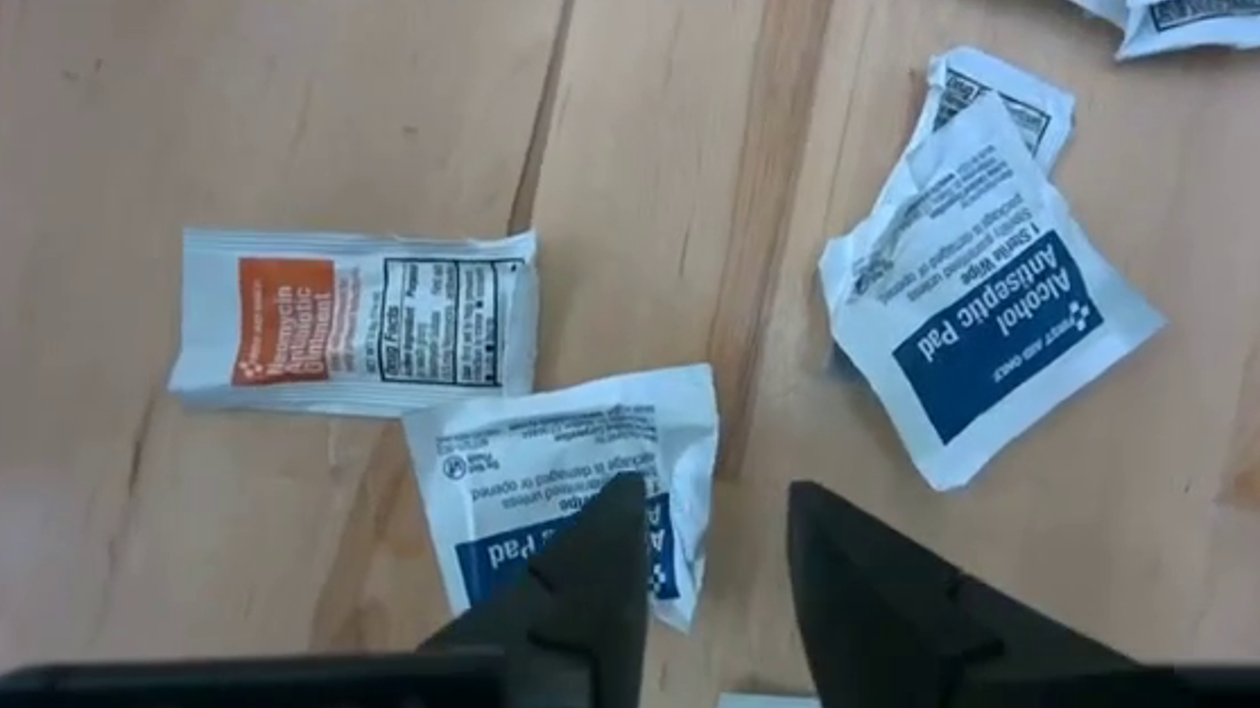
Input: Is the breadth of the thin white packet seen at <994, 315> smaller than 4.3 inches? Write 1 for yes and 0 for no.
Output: 1
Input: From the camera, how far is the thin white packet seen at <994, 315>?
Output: Its depth is about 126 millimeters.
